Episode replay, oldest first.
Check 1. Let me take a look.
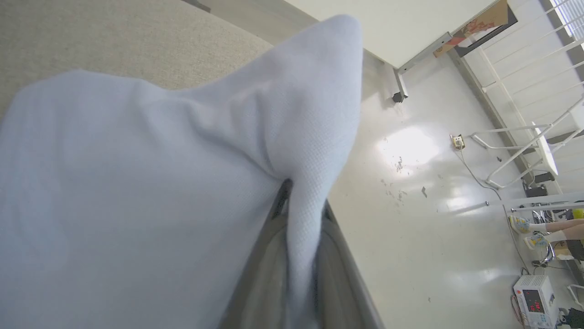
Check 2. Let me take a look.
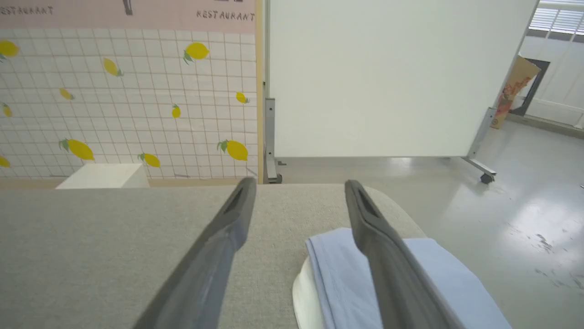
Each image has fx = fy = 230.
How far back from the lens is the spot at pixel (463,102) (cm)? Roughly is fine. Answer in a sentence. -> It's roughly 108 centimeters from the lens.
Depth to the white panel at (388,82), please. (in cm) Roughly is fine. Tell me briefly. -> Approximately 100 centimeters.
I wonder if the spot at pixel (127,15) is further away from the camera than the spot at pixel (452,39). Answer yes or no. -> No.
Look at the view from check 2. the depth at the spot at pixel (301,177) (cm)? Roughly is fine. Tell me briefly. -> Depth: 114 centimeters.
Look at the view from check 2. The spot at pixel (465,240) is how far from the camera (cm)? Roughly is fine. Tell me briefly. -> About 83 centimeters.
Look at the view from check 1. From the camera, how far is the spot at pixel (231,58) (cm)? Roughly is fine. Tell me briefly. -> Looks like 29 centimeters.
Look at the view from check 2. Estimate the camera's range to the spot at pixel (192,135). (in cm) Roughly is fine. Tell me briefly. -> Maybe 85 centimeters.
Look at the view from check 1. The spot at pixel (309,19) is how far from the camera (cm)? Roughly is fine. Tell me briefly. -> Estimated at 98 centimeters.
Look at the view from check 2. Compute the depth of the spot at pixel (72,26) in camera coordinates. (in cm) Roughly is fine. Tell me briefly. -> Around 64 centimeters.
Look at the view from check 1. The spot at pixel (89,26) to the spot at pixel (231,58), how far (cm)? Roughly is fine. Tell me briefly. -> Looks like 14 centimeters.
